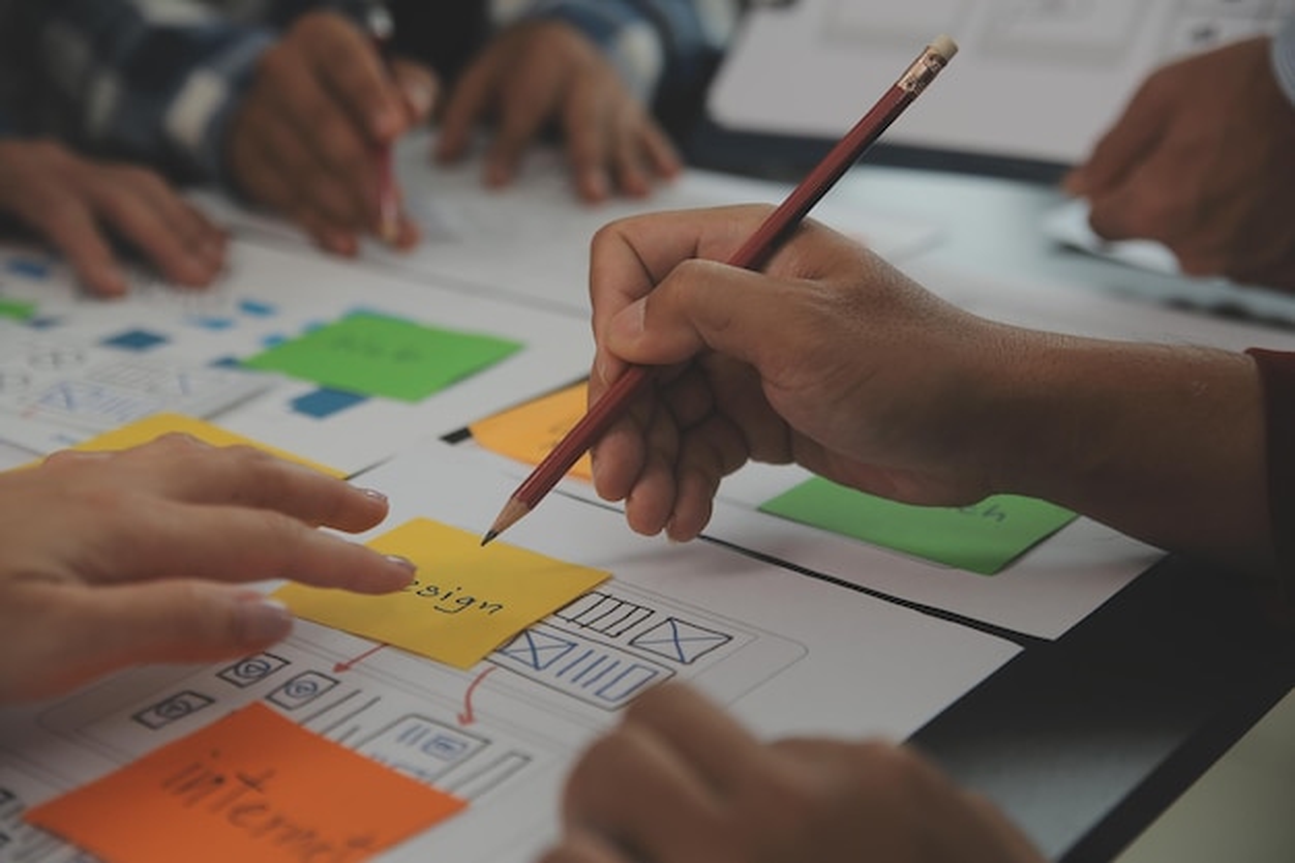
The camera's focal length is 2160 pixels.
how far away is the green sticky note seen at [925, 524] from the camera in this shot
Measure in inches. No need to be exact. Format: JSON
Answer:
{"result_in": 24}
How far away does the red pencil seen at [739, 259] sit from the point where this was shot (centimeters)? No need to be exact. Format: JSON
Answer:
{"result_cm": 60}
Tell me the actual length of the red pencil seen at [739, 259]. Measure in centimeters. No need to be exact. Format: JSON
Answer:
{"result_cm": 19}
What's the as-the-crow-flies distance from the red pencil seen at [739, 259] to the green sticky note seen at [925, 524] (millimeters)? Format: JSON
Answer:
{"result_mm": 94}
